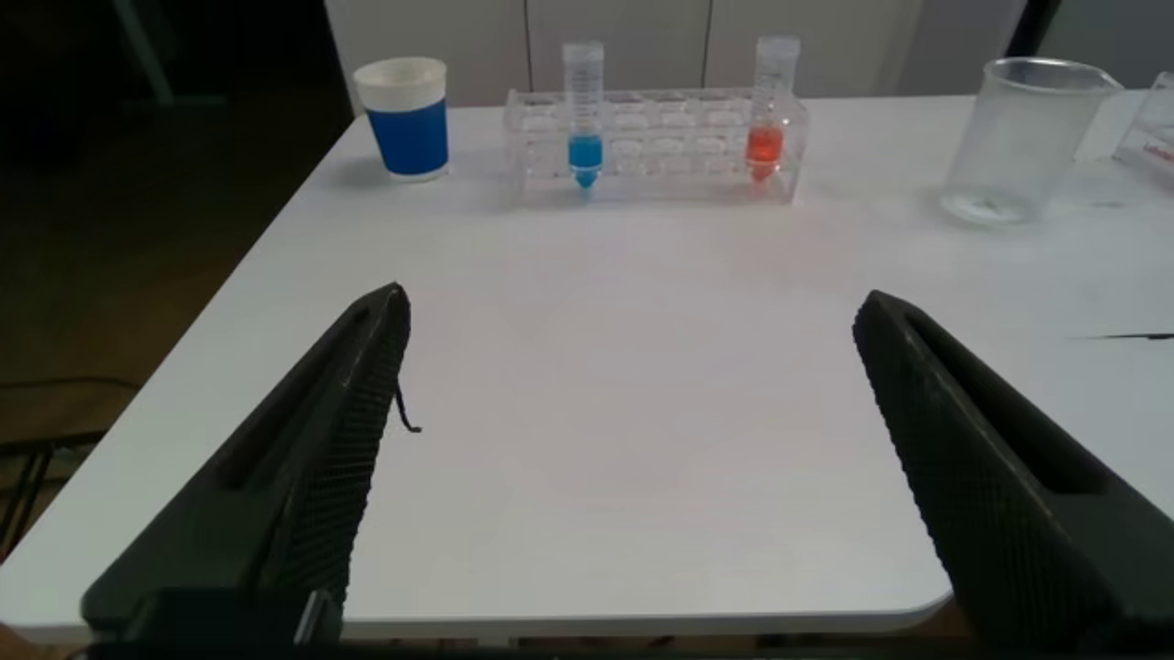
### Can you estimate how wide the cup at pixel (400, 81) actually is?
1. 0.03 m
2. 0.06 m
2

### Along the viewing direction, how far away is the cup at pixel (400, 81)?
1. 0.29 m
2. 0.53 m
2

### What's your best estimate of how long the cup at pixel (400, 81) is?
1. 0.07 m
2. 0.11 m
2

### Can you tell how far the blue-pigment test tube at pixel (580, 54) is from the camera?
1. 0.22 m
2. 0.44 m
2

